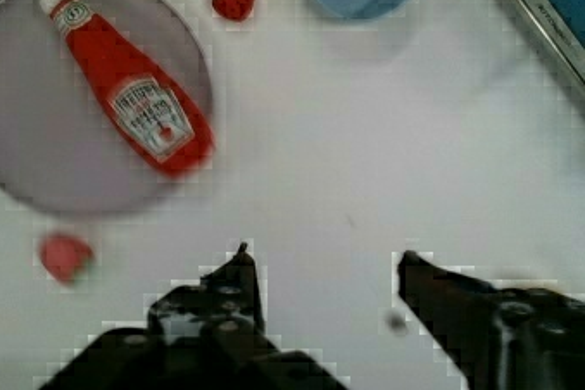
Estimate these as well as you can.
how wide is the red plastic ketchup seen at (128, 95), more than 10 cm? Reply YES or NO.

NO

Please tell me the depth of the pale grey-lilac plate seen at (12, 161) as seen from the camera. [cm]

52.9 cm

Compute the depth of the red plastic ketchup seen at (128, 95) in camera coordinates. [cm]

49.5 cm

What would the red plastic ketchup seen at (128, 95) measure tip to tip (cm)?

21.2 cm

